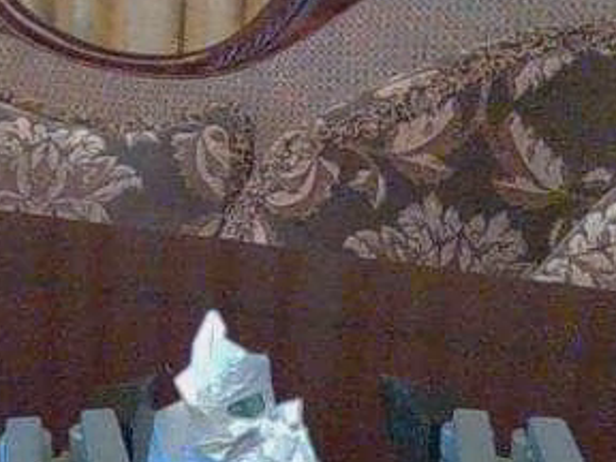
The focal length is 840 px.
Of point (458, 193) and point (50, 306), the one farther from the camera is point (458, 193).
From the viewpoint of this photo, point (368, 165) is 127 cm away.
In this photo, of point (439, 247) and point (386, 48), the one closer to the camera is point (439, 247).
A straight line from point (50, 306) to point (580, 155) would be 105 cm long.
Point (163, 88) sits 150 cm from the camera.
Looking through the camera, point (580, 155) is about 123 cm away.
